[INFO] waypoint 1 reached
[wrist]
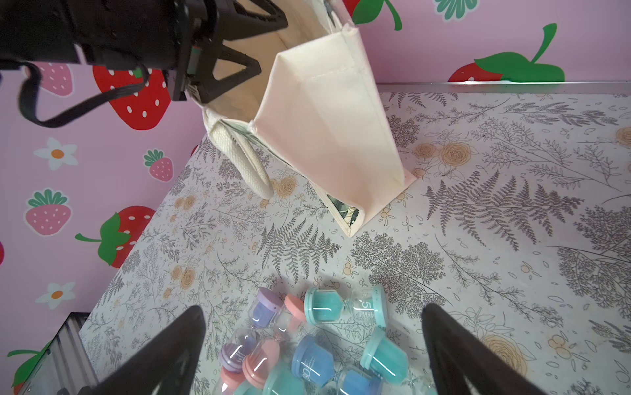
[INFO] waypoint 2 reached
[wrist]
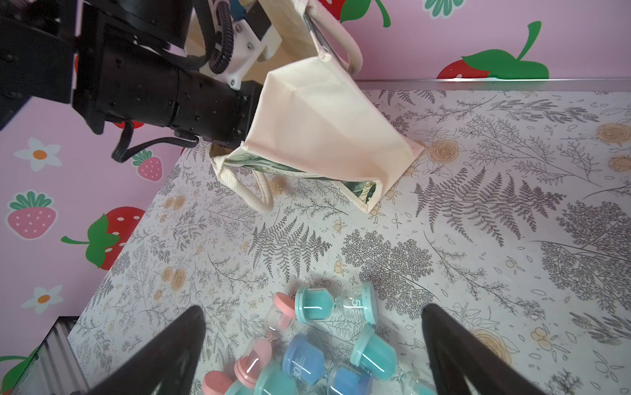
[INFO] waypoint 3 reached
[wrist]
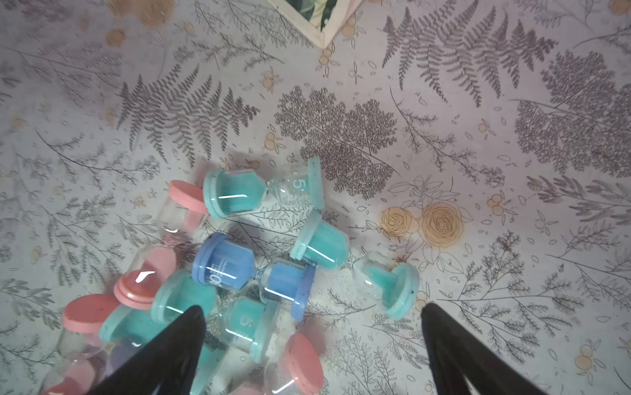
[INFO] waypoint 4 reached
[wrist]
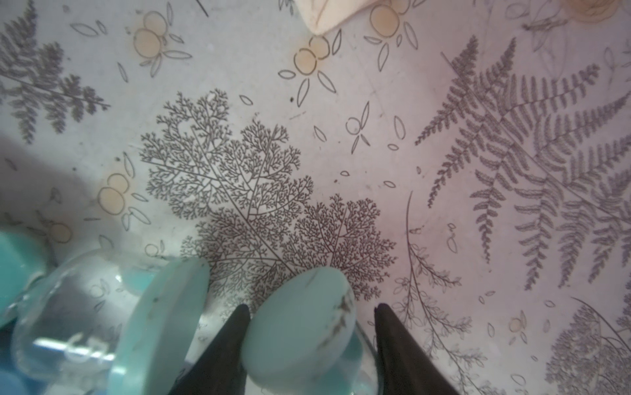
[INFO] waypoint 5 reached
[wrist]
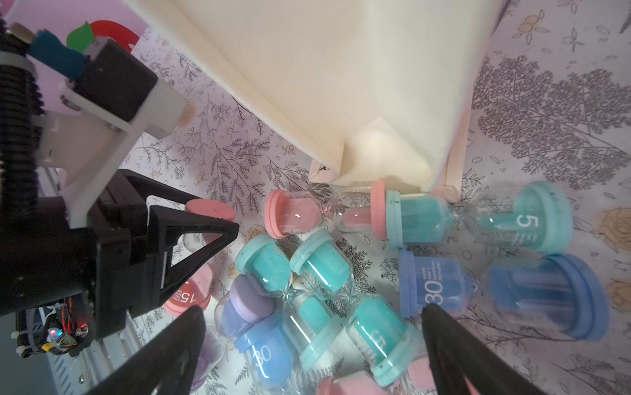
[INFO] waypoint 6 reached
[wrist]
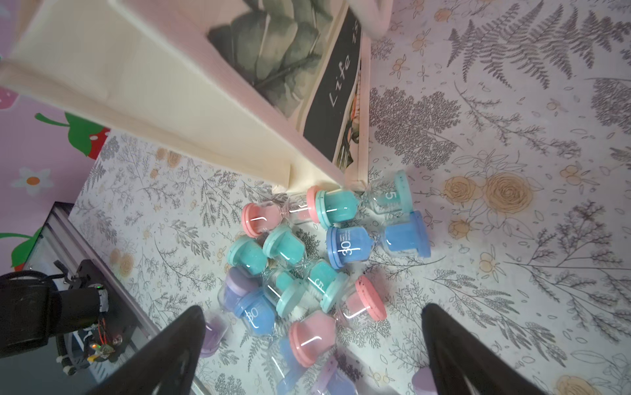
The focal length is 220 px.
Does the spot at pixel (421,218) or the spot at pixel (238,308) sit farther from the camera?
the spot at pixel (238,308)
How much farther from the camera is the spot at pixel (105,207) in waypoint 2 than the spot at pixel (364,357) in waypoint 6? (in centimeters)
33.3 centimeters
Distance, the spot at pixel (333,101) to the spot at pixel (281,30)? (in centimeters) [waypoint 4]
approx. 3.4 centimeters
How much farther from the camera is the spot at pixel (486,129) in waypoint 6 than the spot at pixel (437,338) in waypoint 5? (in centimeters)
15.7 centimeters
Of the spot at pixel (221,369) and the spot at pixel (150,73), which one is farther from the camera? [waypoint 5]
the spot at pixel (221,369)
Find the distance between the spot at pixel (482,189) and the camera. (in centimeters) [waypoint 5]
approx. 17.8 centimeters
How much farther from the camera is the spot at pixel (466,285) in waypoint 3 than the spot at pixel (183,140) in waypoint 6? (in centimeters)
4.7 centimeters
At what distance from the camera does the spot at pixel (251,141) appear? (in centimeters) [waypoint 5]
approx. 27.6 centimeters
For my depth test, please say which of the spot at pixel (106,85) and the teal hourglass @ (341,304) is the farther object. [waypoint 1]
the spot at pixel (106,85)
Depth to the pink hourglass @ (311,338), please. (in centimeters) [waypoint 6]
approx. 23.2 centimeters
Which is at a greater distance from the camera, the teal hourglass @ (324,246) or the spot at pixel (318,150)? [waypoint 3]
the spot at pixel (318,150)
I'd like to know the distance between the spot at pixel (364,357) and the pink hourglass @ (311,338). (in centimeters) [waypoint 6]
approx. 6.4 centimeters
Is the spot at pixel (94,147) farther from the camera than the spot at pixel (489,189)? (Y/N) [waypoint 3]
Y
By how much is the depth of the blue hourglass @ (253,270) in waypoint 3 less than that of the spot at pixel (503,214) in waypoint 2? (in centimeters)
7.4 centimeters
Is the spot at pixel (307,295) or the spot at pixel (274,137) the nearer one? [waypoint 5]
the spot at pixel (307,295)
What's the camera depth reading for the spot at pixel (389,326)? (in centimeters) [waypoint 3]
approx. 20.8 centimeters
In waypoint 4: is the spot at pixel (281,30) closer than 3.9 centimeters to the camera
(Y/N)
N
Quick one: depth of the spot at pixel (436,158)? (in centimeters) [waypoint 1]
approx. 34.4 centimeters
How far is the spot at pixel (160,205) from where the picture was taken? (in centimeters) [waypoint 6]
approx. 40.7 centimeters
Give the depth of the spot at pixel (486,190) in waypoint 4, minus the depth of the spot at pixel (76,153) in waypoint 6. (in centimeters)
-43.2 centimeters
